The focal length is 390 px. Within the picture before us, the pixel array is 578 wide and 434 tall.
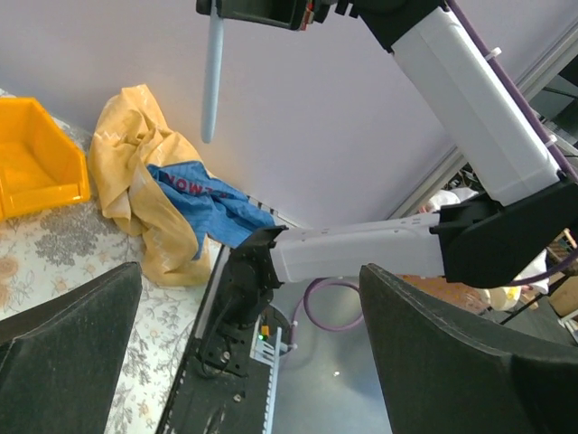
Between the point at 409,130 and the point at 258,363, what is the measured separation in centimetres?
49.6

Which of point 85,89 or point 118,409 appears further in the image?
point 85,89

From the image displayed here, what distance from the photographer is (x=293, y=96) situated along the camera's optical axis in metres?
0.716

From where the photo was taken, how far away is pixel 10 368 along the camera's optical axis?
6.6cm

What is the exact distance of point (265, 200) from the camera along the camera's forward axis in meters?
0.838

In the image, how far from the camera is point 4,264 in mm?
437

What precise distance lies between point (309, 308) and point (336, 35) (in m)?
0.465

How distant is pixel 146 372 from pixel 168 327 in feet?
0.230

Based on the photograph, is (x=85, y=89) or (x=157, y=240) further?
(x=85, y=89)

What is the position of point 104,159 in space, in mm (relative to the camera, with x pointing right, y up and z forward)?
(-292, 91, 591)

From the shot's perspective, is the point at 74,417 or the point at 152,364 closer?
the point at 74,417

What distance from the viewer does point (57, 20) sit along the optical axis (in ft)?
2.139

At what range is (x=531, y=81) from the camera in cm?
66.8

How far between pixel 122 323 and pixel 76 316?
0.035 m

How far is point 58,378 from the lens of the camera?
83 millimetres

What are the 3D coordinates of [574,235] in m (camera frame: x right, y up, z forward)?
(0.251, -0.017, 0.361)

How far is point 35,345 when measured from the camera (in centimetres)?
7.4

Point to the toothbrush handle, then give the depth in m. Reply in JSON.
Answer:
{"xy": [213, 72], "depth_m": 0.268}
